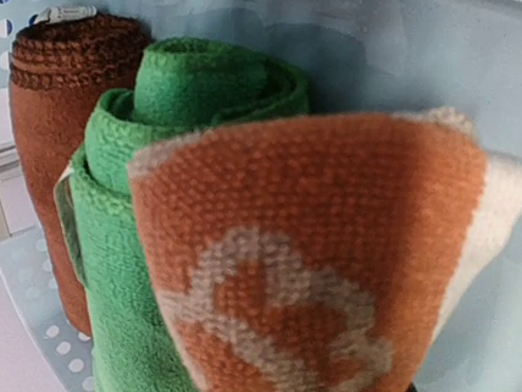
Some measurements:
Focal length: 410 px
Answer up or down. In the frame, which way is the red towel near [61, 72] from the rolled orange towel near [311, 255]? Up
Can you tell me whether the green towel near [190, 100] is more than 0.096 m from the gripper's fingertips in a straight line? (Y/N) N
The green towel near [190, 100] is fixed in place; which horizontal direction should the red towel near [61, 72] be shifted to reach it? Right
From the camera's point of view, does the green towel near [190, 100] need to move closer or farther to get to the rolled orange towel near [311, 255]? Closer
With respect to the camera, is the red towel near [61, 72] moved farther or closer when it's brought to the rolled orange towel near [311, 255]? Closer
